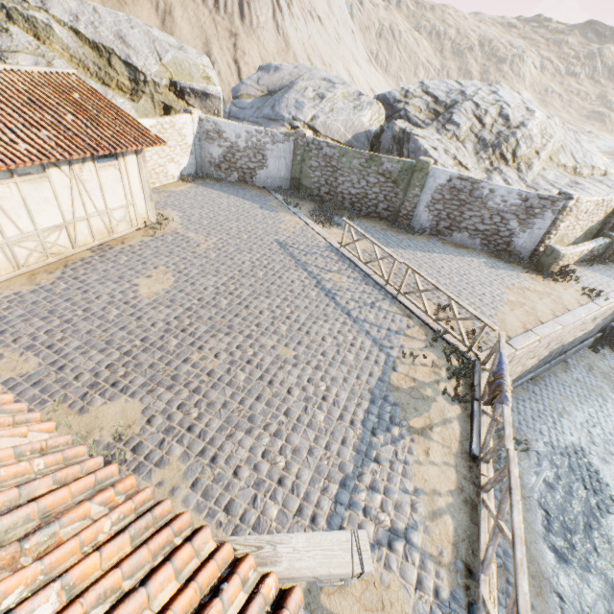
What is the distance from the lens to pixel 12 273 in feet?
28.1

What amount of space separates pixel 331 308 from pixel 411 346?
2589mm

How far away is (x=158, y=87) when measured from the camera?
1614 cm

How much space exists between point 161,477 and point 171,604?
13.6 ft

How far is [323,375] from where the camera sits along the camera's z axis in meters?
7.41

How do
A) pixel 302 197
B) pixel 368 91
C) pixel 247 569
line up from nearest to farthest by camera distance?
pixel 247 569, pixel 302 197, pixel 368 91

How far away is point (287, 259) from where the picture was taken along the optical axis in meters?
11.6

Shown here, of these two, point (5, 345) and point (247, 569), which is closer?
point (247, 569)

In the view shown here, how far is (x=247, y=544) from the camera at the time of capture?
2295 millimetres

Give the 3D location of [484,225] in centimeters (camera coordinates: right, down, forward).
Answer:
(827, -377, 1427)

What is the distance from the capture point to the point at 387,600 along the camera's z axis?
4.36m

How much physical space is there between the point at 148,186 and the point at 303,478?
1130 cm

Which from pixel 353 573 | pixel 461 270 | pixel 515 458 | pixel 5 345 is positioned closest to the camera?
pixel 353 573

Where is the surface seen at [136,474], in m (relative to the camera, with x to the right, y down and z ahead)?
(-2.87, 2.82, 5.18)

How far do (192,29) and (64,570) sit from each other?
43.2m

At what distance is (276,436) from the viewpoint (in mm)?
6047

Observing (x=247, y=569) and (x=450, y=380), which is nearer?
(x=247, y=569)

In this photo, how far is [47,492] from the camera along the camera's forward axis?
2.03 m

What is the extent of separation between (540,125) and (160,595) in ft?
96.6

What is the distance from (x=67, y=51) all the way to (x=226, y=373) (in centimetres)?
1862

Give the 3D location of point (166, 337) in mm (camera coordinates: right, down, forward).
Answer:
(-3518, 756, 7684)

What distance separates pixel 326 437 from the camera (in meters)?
6.16

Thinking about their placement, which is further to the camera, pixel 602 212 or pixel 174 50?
pixel 174 50
